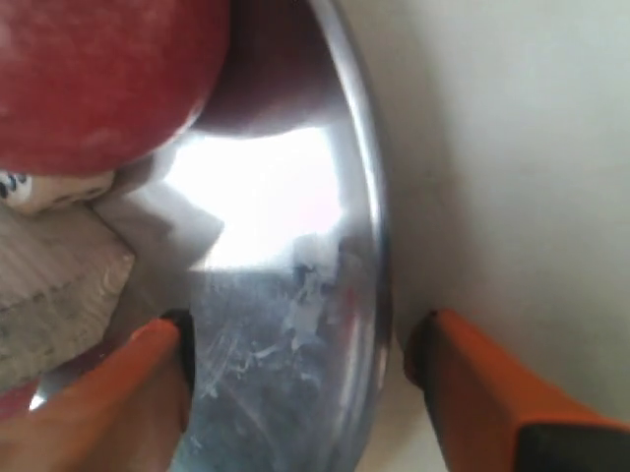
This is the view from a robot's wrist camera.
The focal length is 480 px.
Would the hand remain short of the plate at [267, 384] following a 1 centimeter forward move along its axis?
Yes.
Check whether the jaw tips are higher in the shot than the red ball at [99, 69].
No.
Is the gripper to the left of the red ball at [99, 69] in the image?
No.
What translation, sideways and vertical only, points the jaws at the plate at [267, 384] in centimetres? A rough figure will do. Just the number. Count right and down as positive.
-1, 3
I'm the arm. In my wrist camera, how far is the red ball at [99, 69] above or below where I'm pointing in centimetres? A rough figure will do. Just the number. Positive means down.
-7
